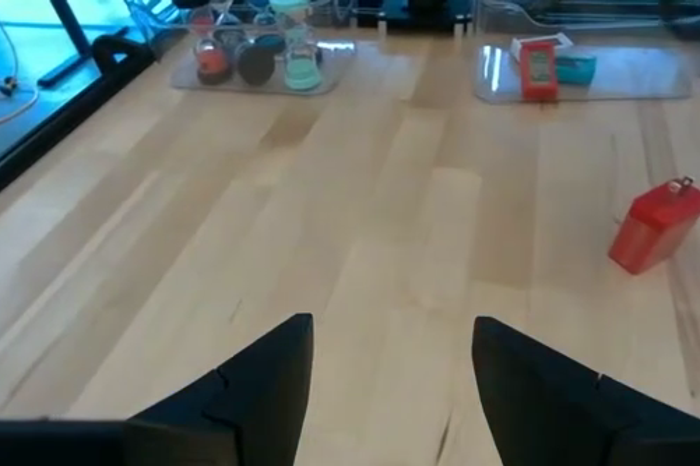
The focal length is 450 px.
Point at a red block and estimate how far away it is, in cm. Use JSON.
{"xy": [667, 209], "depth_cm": 29.6}
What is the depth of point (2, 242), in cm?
41.6
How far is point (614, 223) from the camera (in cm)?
36.5
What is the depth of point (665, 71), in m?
0.490
